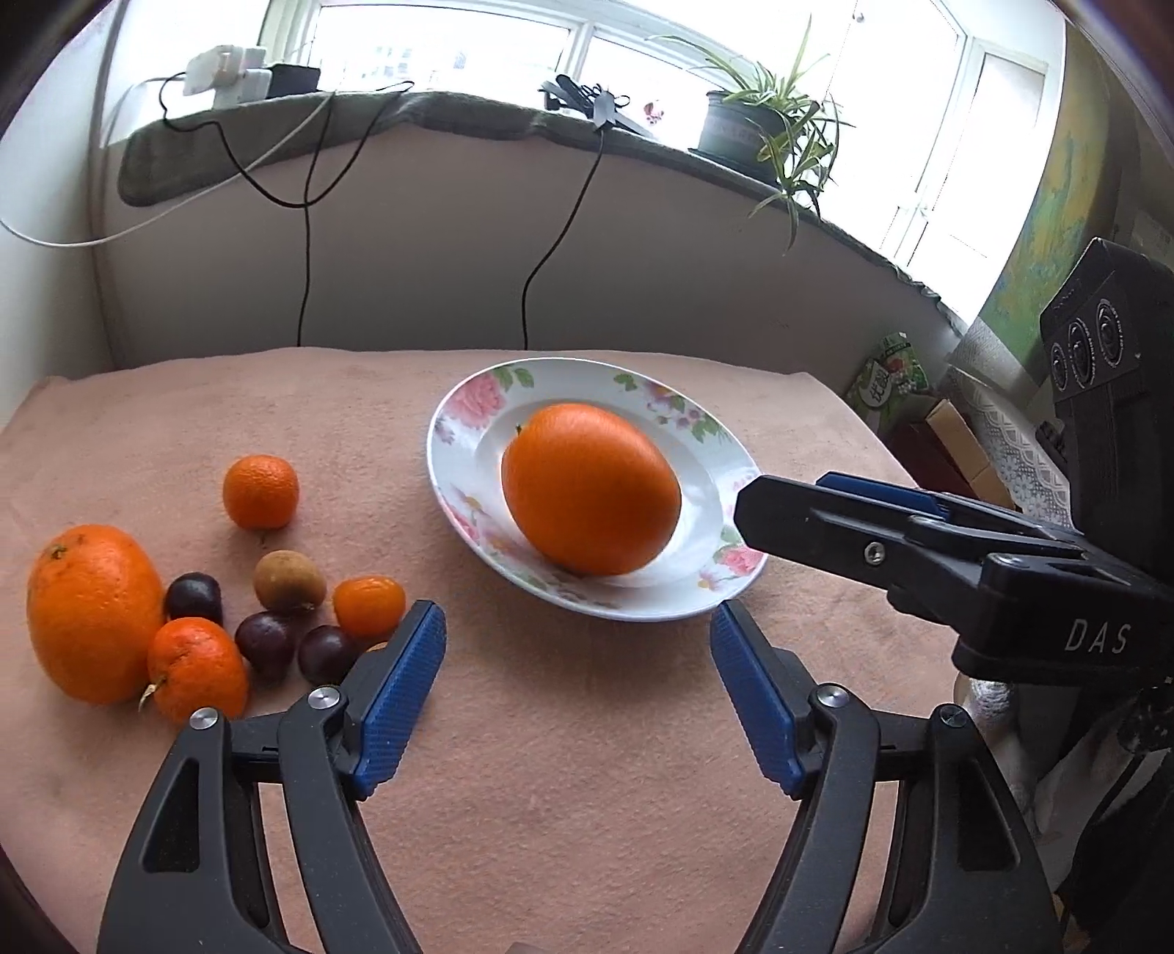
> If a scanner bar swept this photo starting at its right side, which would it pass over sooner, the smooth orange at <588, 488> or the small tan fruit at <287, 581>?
The smooth orange.
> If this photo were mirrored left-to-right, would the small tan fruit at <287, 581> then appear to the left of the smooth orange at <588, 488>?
No.
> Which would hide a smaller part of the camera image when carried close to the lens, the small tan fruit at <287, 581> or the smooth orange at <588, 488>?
The small tan fruit.
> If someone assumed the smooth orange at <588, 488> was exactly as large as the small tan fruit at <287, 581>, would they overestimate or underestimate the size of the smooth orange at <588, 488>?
Underestimate.
